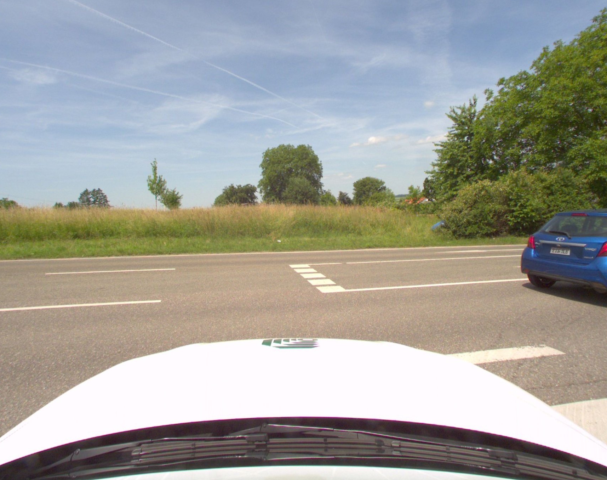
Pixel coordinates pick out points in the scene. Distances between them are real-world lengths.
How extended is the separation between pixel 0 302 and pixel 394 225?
1476cm

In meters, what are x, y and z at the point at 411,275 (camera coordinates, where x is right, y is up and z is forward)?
(2.34, -0.75, 7.76)

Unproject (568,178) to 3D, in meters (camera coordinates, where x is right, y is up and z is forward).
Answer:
(12.67, 2.96, 17.05)

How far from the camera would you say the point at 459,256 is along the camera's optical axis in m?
10.9

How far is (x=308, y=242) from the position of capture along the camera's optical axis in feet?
45.8

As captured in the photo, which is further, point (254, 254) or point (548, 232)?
point (254, 254)

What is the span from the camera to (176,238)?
1318 centimetres

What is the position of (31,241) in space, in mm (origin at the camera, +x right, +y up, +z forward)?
(-10007, -46, 12113)

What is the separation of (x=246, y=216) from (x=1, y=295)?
9361 millimetres

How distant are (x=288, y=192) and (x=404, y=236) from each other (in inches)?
1963

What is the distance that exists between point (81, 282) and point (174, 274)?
184 cm

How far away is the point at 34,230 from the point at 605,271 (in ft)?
52.4

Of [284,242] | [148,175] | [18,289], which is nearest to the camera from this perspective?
[18,289]

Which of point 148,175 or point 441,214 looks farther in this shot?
point 148,175

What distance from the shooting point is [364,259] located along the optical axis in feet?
33.7

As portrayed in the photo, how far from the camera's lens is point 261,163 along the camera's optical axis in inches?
3003

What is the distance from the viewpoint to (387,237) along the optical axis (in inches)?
608

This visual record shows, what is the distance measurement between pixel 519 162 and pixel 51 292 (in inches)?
1038

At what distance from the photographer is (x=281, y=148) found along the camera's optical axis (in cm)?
7485

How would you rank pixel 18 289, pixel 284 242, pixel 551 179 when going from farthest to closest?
pixel 551 179
pixel 284 242
pixel 18 289

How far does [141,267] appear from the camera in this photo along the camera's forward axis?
865cm

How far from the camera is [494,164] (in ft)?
79.2

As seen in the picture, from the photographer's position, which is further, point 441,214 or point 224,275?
point 441,214
